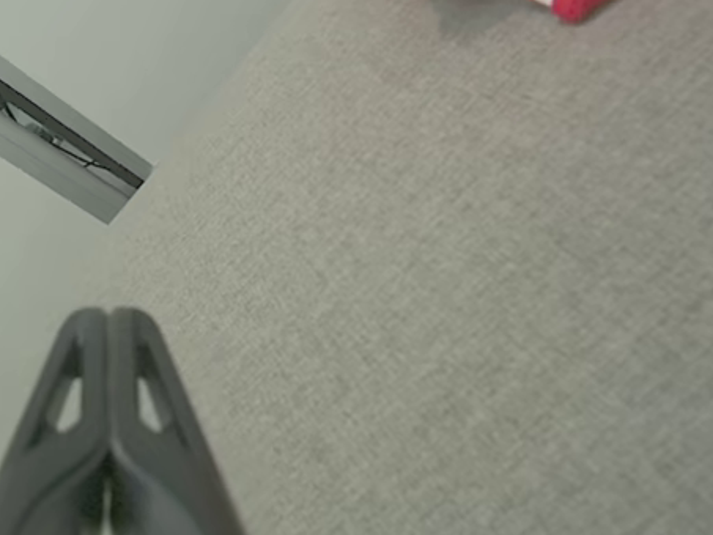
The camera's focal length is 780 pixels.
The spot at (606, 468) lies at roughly 17.3 cm from the camera.
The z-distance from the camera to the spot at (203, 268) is 31.4 cm.
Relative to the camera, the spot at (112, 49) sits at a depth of 69.0 cm.
